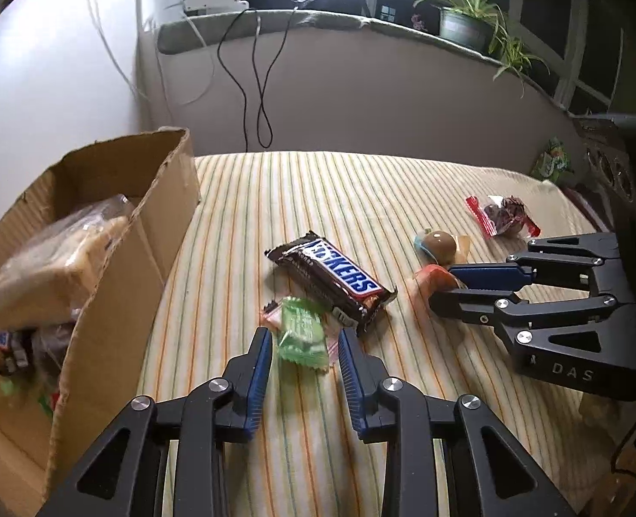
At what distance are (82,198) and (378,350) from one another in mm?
312

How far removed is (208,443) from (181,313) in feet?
0.344

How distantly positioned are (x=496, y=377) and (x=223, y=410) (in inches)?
6.20

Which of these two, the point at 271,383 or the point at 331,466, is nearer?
the point at 331,466

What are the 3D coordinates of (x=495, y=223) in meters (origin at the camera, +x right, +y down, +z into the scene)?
(0.170, -0.035, 0.211)

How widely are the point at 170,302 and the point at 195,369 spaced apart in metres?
0.048

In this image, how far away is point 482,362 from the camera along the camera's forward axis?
135 mm

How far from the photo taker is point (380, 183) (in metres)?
0.250

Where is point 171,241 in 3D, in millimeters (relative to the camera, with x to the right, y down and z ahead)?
(-94, -12, 152)

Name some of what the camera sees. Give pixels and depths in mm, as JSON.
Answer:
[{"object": "small green foil-wrapped candy", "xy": [303, 335], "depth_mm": 122}]

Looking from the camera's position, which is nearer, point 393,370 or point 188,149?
point 393,370

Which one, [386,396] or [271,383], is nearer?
[386,396]

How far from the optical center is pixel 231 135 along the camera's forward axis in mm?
543

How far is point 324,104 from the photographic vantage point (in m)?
0.514

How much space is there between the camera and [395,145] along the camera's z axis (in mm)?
614

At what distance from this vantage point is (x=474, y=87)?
487mm

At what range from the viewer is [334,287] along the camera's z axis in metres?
0.142

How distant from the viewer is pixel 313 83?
475 millimetres
